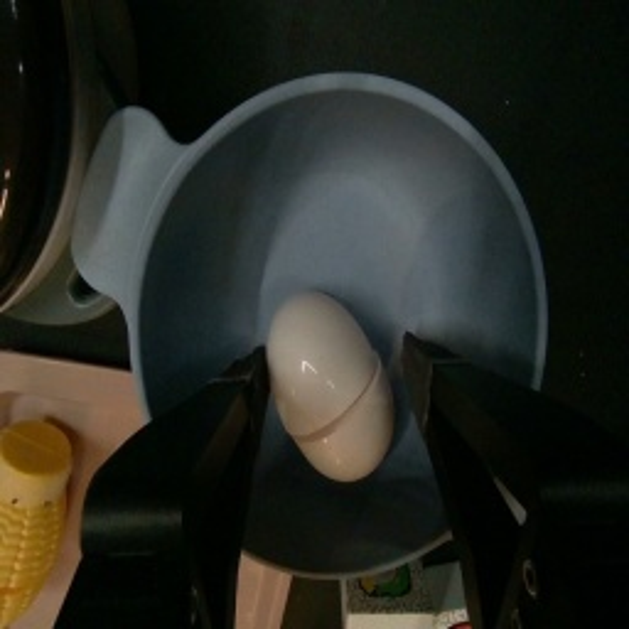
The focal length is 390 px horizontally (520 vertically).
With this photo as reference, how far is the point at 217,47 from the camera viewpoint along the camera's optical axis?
0.146m

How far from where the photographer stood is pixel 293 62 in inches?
5.82

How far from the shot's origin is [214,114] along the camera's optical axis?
151 mm

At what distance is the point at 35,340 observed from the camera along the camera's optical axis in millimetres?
165

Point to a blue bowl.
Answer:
(468, 222)

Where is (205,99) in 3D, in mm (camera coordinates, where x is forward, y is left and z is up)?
(149, 43, 62)

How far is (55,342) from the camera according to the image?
16.5cm

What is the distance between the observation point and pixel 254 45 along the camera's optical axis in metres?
0.146

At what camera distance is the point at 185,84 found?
148 millimetres

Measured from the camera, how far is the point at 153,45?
14.5cm
